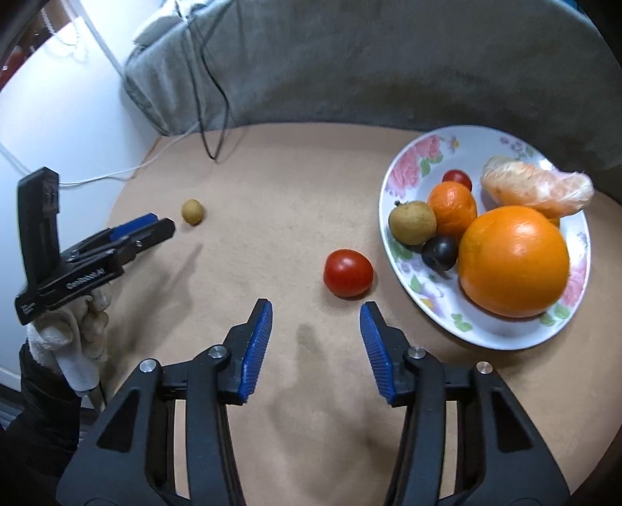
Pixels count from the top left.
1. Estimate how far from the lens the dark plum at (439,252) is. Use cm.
12.6 cm.
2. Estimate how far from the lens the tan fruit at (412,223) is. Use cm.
12.8 cm.
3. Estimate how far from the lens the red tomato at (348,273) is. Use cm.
14.4 cm.
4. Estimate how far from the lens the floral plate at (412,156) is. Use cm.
16.8 cm.
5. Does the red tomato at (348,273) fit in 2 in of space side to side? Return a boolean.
True
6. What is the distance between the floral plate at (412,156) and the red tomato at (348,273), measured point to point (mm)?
106 mm.
